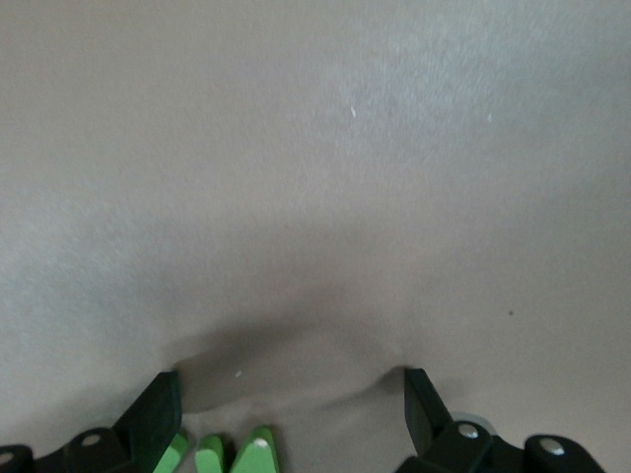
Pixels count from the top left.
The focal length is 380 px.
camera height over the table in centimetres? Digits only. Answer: 14
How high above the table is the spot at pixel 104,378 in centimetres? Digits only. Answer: 0
